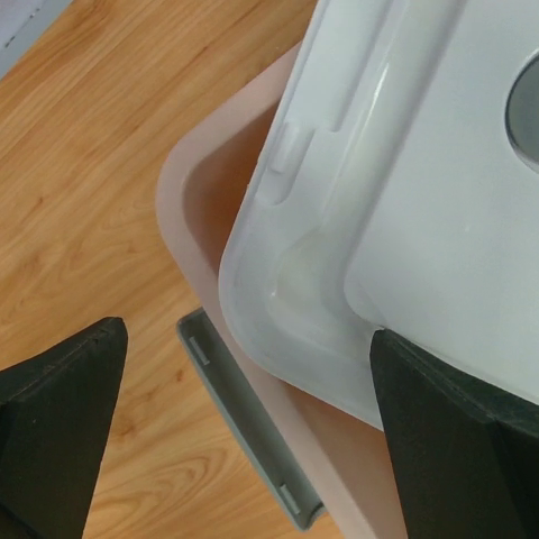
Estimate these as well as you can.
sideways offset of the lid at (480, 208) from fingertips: right 6.6 cm
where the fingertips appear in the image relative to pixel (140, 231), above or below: below
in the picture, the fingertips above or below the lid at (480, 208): below
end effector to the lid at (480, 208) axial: 2.2 cm
